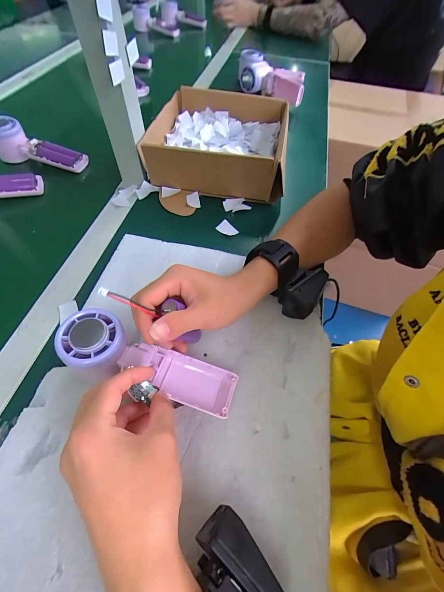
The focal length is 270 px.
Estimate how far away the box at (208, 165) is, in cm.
47.9
